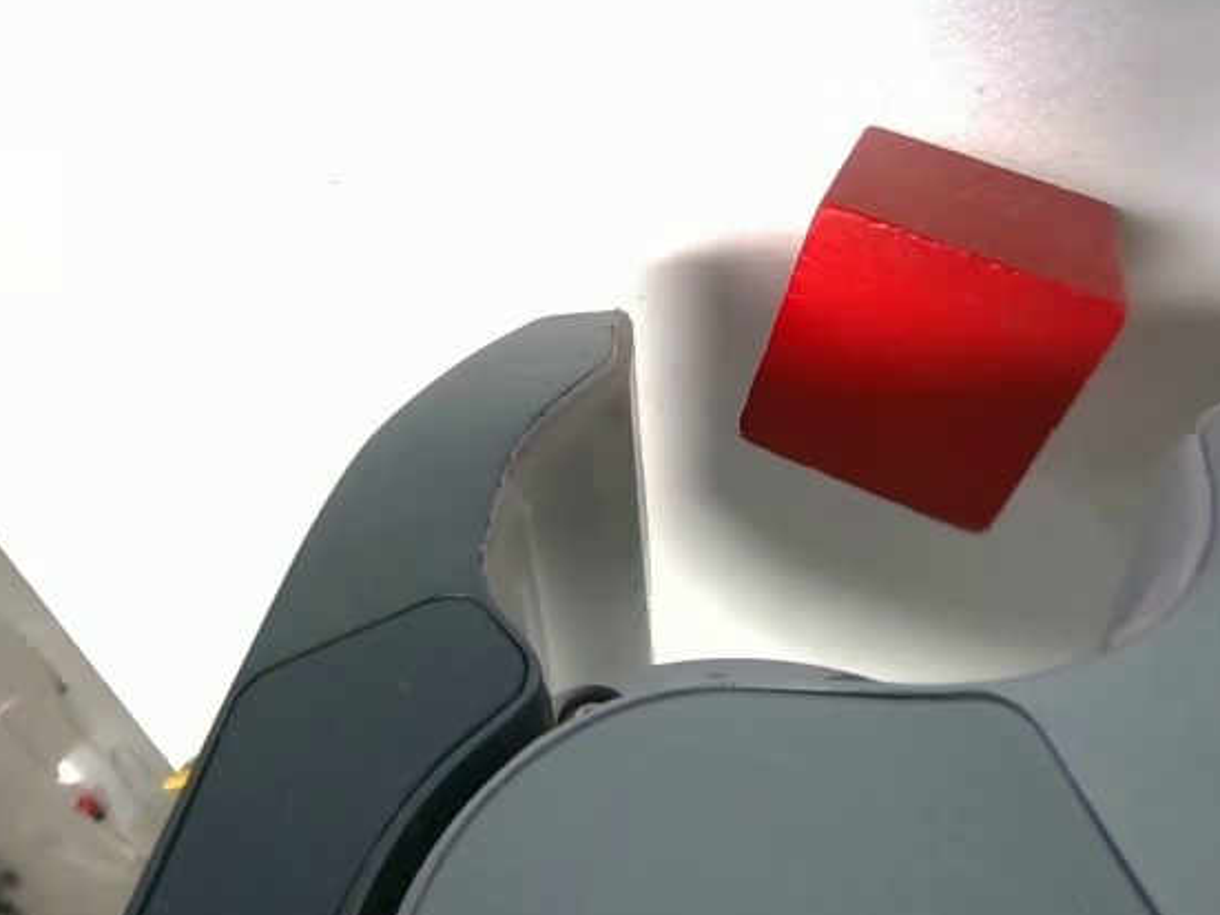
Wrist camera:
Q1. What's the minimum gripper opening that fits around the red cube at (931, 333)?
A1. 39 mm

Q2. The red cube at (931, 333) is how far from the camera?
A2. 114 mm

